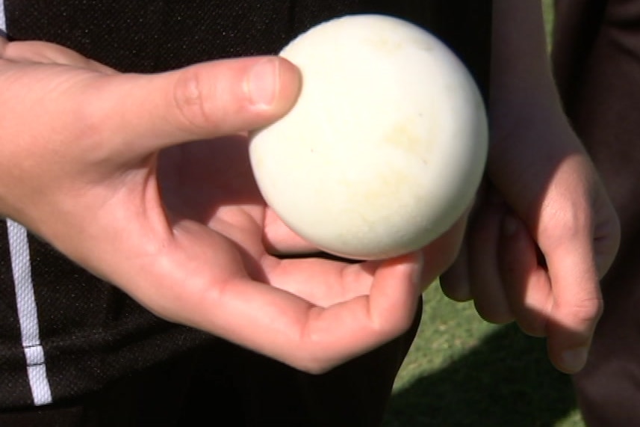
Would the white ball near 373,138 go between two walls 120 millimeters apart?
yes
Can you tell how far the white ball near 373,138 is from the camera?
0.475 meters
